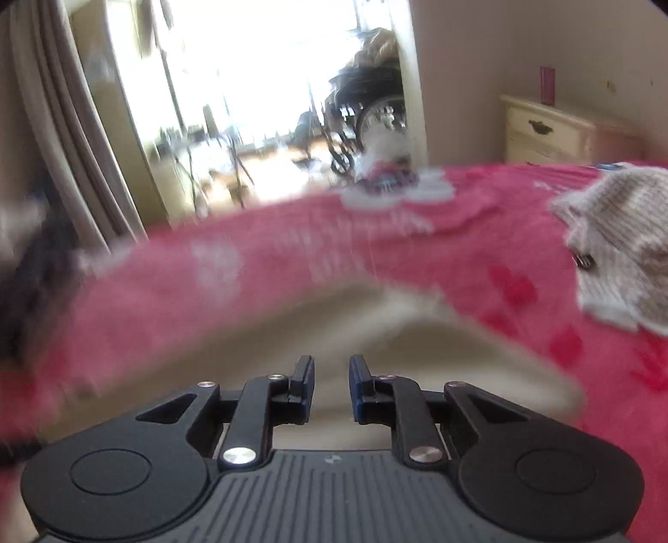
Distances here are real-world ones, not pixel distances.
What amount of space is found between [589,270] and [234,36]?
278.5 centimetres

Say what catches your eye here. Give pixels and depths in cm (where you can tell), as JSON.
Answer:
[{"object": "grey-pink knit garment", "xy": [627, 250]}, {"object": "wheelchair", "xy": [366, 109], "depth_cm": 162.6}, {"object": "cream nightstand", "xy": [550, 130], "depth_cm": 80.9}]

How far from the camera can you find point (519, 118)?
97.8cm

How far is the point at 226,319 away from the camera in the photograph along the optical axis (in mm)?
290

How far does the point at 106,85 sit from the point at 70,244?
59.41 inches

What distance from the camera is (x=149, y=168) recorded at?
163.4 cm

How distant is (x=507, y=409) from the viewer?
0.215 feet

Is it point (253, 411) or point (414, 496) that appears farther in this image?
point (253, 411)

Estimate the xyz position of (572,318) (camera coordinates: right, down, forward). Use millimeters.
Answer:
(206, 38, 214)

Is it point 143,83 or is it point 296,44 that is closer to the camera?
point 143,83

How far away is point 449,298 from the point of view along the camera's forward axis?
26.4 cm

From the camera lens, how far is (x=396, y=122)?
1.472 metres

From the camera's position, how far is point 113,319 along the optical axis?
1.064 ft

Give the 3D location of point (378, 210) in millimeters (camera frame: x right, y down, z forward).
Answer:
(58, -79, 402)

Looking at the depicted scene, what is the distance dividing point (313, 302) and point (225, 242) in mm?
189

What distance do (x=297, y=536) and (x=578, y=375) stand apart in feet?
0.771

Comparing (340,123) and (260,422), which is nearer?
(260,422)

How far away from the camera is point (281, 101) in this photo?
2.300 meters
